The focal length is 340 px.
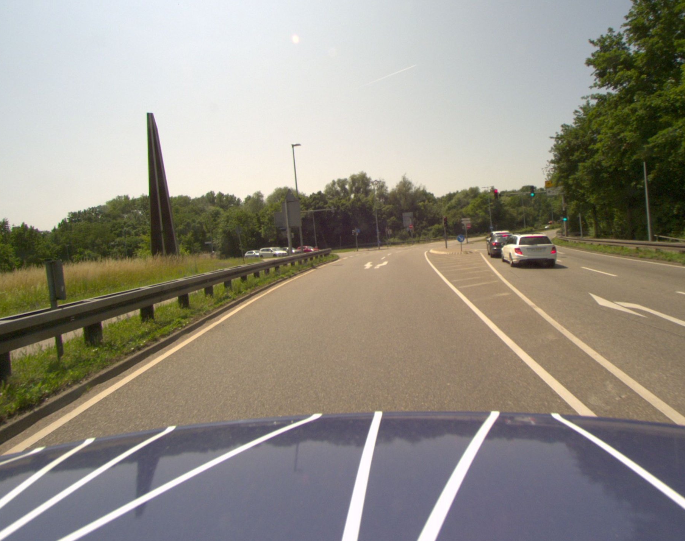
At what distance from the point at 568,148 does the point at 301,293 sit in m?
26.2

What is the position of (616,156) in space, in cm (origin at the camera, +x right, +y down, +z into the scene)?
(1636, -673, 1839)

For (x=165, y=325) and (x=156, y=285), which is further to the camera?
(x=156, y=285)

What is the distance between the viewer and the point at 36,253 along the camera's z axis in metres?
74.6

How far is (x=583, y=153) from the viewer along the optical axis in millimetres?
23631

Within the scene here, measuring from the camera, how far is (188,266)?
70.0 ft

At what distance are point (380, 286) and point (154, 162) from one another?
23457 millimetres

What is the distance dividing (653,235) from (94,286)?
30.9m

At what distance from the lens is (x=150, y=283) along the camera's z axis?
17.1 m

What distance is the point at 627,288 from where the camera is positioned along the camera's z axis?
340 inches

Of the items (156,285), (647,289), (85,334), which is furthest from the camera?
(156,285)

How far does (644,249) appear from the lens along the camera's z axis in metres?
15.6

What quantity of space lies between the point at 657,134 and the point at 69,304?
2272cm

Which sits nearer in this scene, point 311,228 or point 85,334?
point 85,334

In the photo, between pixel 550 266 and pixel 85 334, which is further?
pixel 550 266

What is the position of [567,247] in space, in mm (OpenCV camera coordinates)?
(19282, -1962, 27507)

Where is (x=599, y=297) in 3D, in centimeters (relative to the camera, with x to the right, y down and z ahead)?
(613, 65, 766)

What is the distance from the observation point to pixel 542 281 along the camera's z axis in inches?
419

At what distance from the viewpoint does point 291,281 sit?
47.8ft

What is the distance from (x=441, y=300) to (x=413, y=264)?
10964 mm

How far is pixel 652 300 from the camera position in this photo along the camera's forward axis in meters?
7.19

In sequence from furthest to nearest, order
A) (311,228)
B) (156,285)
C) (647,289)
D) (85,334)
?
(311,228), (156,285), (647,289), (85,334)

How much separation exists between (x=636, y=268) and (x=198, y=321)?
1503 centimetres
